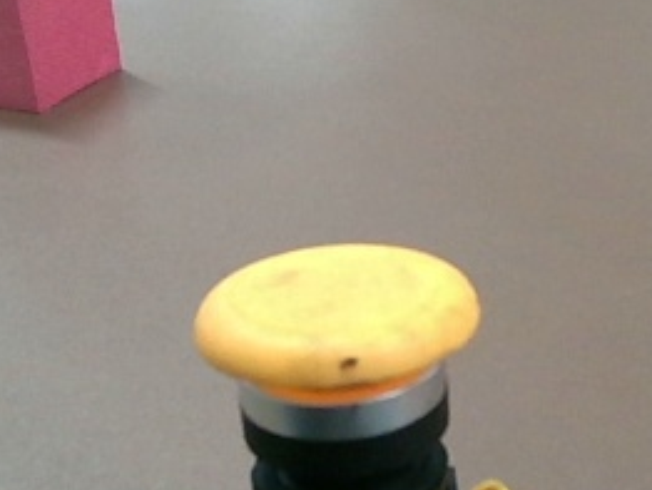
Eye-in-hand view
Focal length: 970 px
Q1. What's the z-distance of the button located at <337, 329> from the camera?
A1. 0.123 m

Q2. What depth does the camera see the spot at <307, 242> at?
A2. 0.301 m

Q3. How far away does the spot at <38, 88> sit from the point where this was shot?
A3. 0.396 m

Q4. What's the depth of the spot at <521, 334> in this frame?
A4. 0.251 m

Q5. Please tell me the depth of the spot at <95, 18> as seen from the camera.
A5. 0.421 m

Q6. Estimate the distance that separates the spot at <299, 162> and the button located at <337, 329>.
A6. 0.231 m

